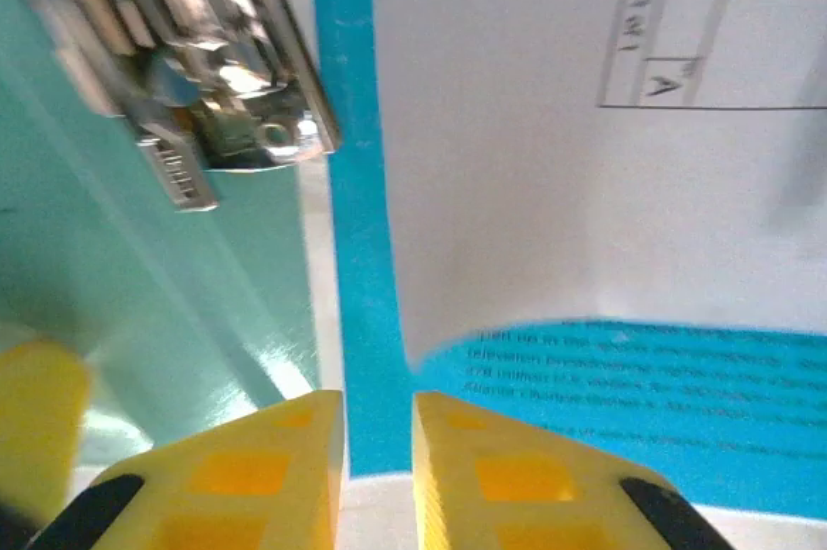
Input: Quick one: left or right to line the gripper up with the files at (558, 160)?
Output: right
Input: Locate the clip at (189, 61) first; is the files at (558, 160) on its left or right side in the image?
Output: right
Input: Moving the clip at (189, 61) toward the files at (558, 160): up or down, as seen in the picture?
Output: down
